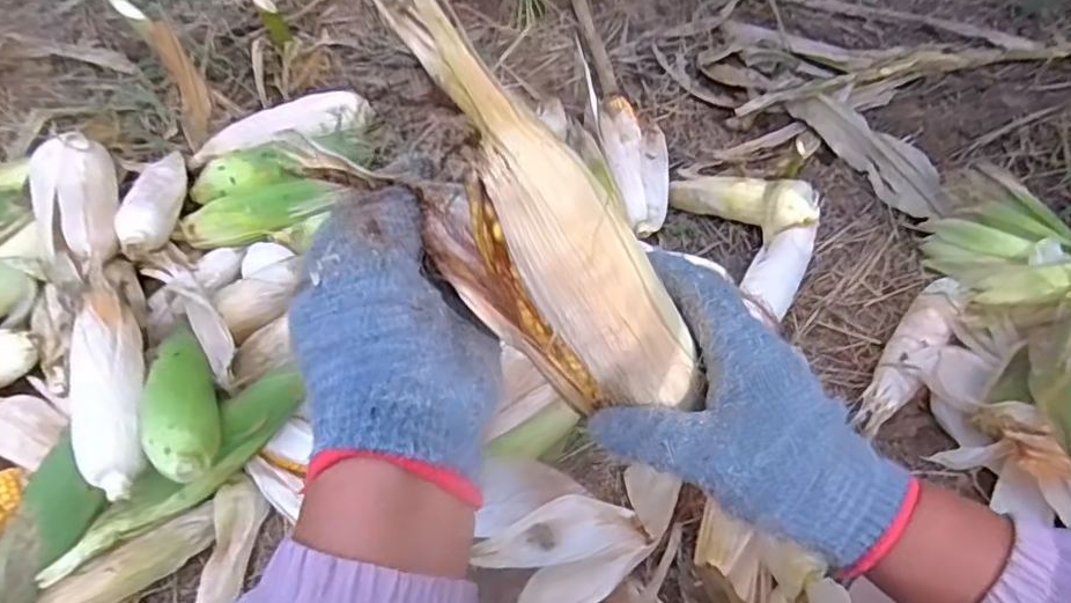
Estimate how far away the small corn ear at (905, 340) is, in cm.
83.0
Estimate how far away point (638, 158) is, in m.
0.932
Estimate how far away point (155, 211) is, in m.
0.855
